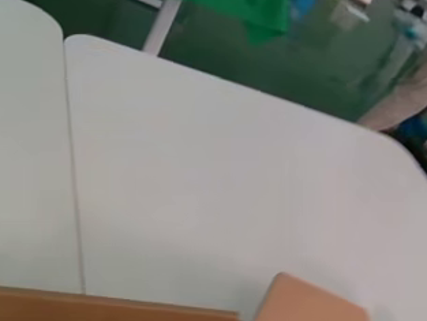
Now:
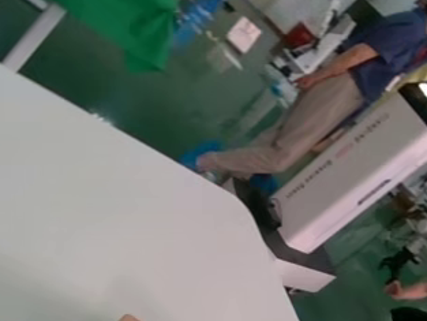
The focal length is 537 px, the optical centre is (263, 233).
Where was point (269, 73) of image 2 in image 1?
[400, 18]
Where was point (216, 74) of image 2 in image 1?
[343, 33]
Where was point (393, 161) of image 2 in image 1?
out of view
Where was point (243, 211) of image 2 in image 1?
[402, 153]
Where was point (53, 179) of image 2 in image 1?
[183, 145]
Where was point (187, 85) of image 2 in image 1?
[316, 50]
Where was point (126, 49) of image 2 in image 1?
[245, 21]
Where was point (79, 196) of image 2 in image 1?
[213, 158]
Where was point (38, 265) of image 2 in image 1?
[179, 236]
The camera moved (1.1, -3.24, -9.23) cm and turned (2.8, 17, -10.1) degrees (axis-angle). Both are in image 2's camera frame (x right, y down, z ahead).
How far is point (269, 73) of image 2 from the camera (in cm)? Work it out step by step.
In image 1: (400, 18)
Lens distortion: small
Corrected for the turn = (400, 18) rotated by (-2.8, -17, 10.1) degrees = (269, 68)
Disparity in y = 68 − 73 = -5 px, too small to triangulate
Depth by eye ≈ 487.3 cm
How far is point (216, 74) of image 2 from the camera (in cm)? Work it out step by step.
In image 1: (343, 33)
Lens distortion: small
Corrected for the turn = (343, 33) rotated by (-2.8, -17, 10.1) degrees = (214, 67)
Disparity in y = 67 − 74 = -7 px, too small to triangulate
Depth by eye ≈ 410.6 cm
